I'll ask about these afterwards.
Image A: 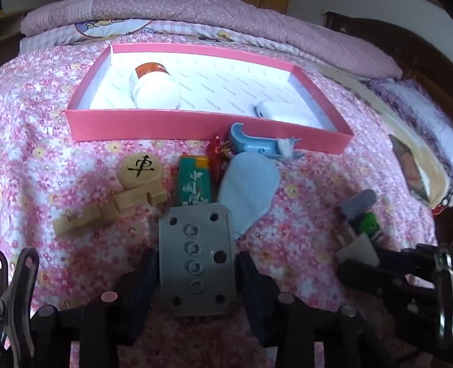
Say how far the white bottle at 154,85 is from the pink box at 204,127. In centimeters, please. 5.6 cm
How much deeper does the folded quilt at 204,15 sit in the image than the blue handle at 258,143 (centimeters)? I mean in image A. 42.4 cm
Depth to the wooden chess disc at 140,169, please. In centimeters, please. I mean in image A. 14.1 cm
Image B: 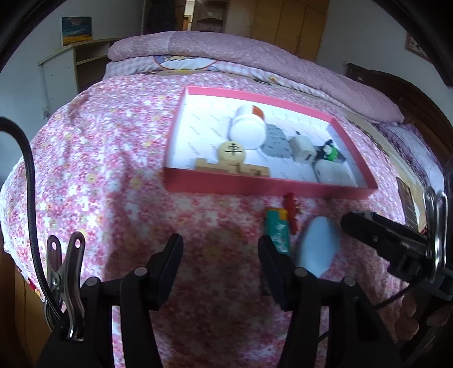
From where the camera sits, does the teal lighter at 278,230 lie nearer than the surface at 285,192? Yes
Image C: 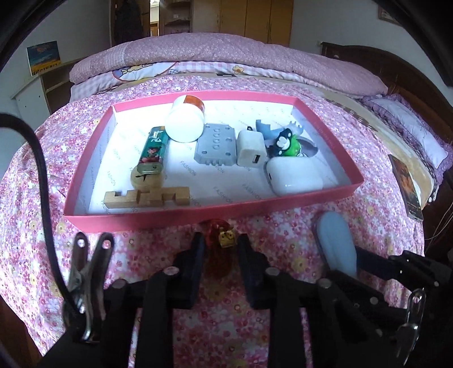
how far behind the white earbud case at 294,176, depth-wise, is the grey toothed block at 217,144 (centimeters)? 3.0 cm
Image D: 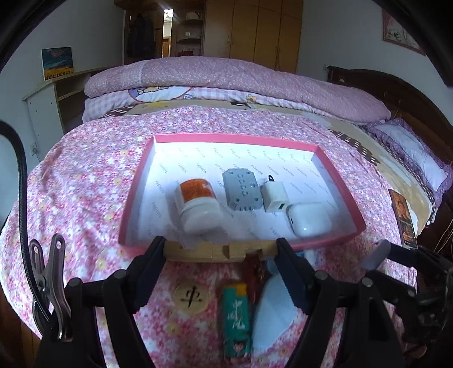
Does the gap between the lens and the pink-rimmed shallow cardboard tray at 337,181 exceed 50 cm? No
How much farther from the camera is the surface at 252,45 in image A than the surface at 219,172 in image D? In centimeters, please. 50.8 cm
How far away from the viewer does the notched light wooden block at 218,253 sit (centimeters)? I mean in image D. 10.8 cm
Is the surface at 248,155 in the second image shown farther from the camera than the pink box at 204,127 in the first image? Yes
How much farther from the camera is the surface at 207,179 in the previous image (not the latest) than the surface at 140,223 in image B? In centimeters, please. 2.6 cm
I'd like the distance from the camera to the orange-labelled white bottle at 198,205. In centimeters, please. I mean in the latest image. 15.1 cm
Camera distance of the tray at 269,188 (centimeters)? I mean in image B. 15.7 cm
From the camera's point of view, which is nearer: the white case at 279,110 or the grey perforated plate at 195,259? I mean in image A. The grey perforated plate
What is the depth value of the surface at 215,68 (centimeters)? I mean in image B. 60.4 cm
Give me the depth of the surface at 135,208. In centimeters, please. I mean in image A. 13.1 cm
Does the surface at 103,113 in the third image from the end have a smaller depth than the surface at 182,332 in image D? No
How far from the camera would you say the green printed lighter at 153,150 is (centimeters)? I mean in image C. 14.3 cm
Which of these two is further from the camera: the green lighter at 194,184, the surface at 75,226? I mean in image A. The green lighter at 194,184
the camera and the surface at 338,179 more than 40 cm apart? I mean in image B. No
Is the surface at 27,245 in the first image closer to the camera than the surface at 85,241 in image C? Yes
